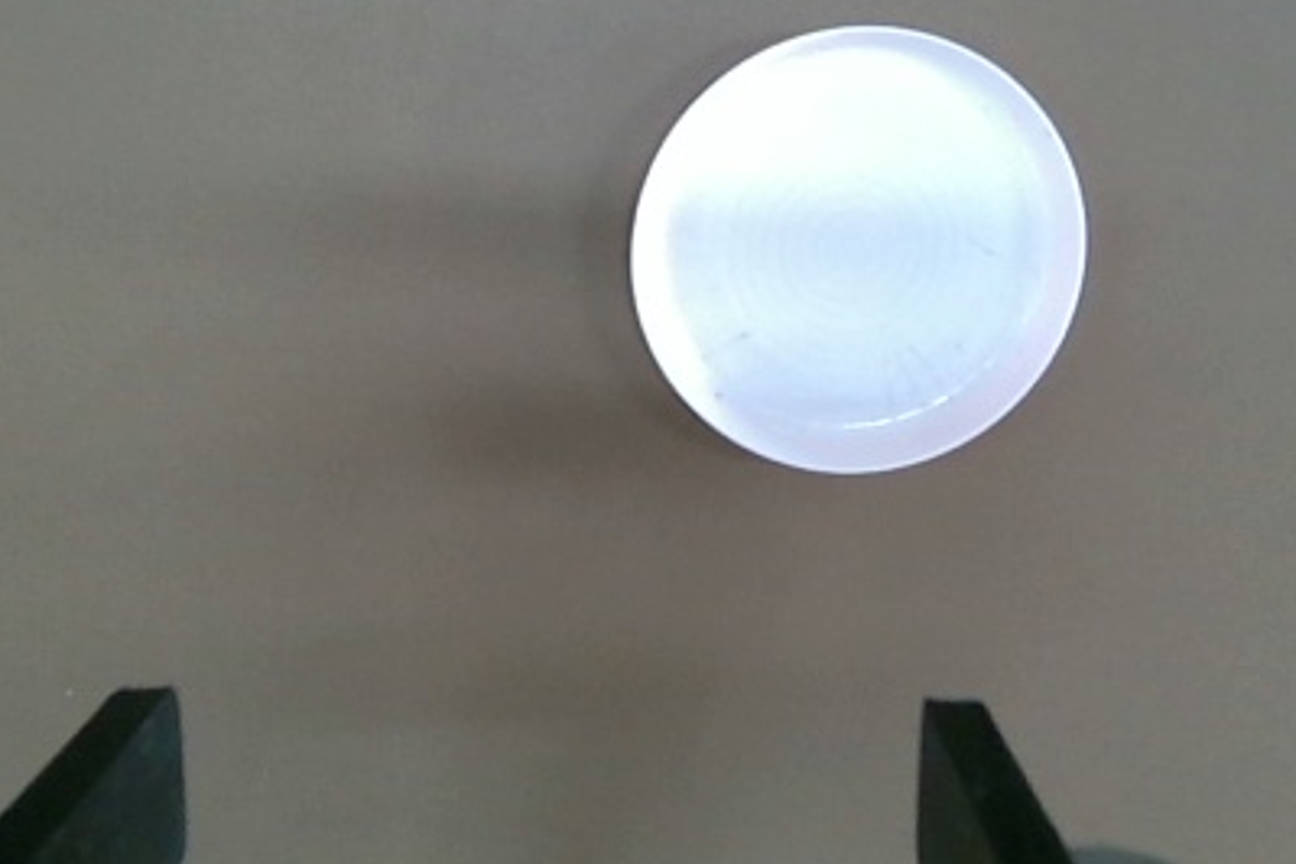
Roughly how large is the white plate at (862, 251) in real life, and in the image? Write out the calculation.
Physical size ≈ 18.5 cm
Edges: (631, 250), (1086, 250)
Size in pixels = 1086 − 631 = 455 px
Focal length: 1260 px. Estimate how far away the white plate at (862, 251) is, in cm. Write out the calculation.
Distance from the camera = focal length × physical size / size in pixels = 1260 × 18.5 / 455 = 51.2 cm
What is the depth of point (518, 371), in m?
0.53
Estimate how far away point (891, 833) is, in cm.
58.2
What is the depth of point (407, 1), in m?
0.50
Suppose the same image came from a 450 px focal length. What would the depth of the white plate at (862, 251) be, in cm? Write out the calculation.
Distance from the camera = focal length × physical size / size in pixels = 450 × 18.5 / 455 = 18.3 cm
